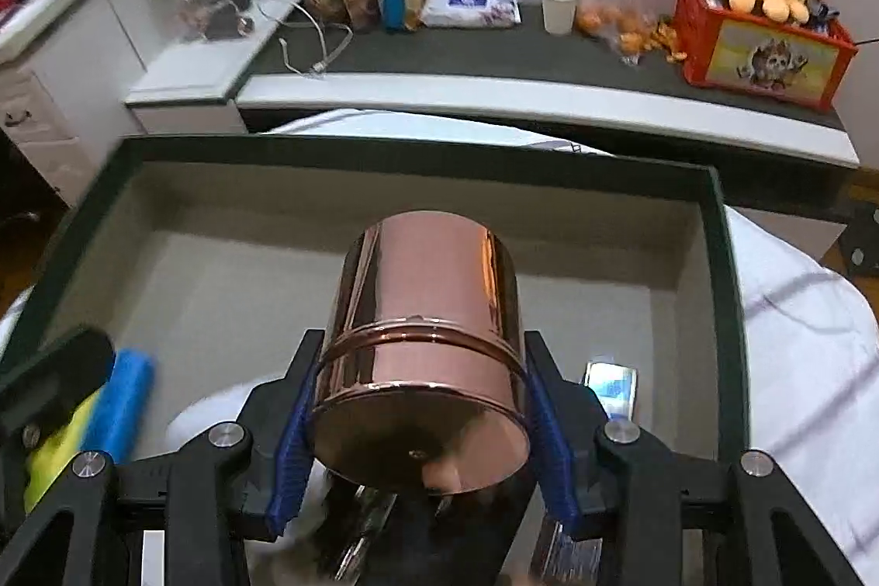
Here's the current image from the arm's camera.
Query: Answer right or left: where is the box at pixel x=736, y=51 relative to the copper-coloured metal cup in the photo?
Result: right
Query: Would the gripper, opening to 18 mm, be too small for the copper-coloured metal cup? (Y/N)
Result: Y
Query: The copper-coloured metal cup is fixed in place. Closer to the camera or farther from it: which way does the box at pixel x=736, y=51 have to go to reach it?
Result: closer
Query: To be placed on the copper-coloured metal cup, does the box at pixel x=736, y=51 have to go down or up in the frame?
Result: down
